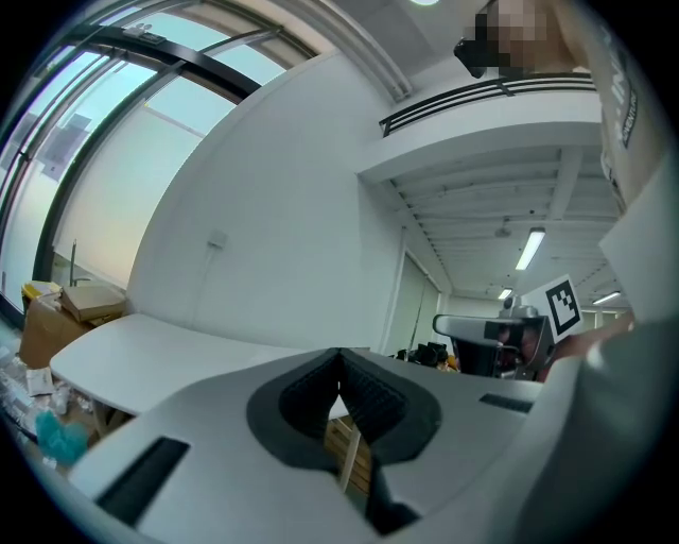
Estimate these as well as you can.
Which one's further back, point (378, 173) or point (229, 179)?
point (378, 173)
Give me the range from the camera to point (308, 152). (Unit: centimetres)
104 cm
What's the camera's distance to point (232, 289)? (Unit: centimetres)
77 cm
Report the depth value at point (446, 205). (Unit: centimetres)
164 cm
